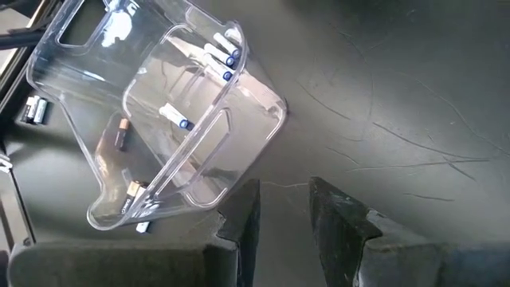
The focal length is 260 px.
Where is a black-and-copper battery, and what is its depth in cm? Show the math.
Pixel: (124, 123)
Endpoints: (118, 149), (125, 119)
Span in the image = √((125 - 118)² + (149 - 119)²) = 31 px
Physical span ≈ 4.1 cm
Depth = focal length × physical span / span in the image = 260 × 4.1 / 31 = 34.4 cm
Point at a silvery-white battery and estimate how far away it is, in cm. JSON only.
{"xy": [41, 103], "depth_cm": 45.7}
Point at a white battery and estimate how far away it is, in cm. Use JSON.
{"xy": [220, 39], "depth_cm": 30.4}
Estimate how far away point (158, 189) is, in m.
0.17
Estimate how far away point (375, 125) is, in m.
0.21
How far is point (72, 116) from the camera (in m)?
0.28
